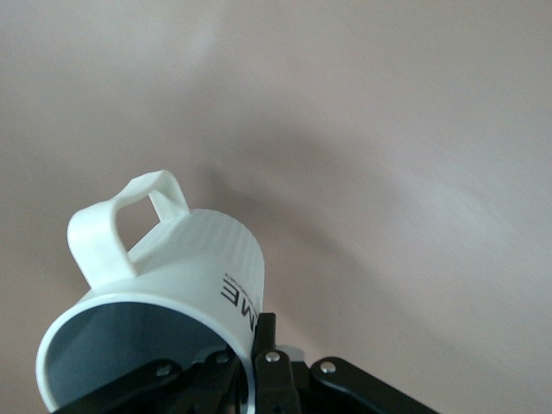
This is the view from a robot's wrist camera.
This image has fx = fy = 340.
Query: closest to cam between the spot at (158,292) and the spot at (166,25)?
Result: spot at (158,292)
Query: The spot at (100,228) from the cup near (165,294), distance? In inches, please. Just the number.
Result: 1.4
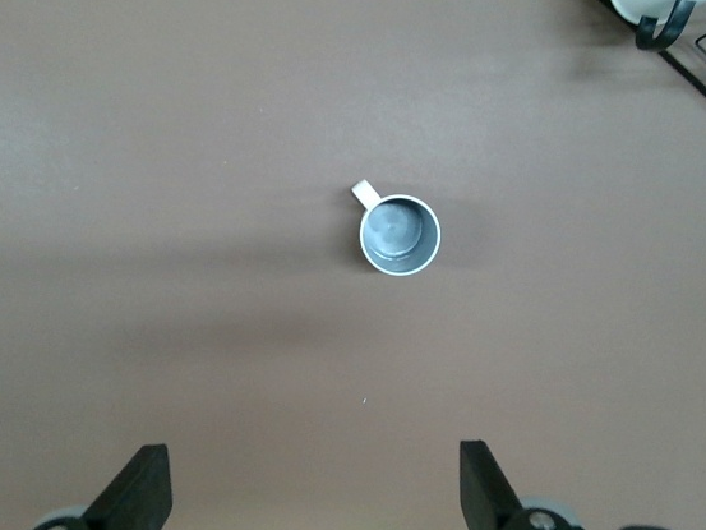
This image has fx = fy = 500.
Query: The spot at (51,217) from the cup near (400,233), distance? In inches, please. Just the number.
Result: 16.8
